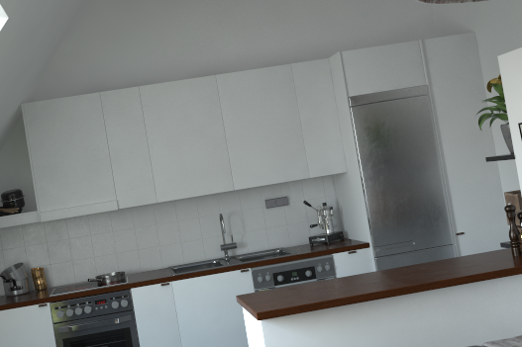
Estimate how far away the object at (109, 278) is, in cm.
674.3
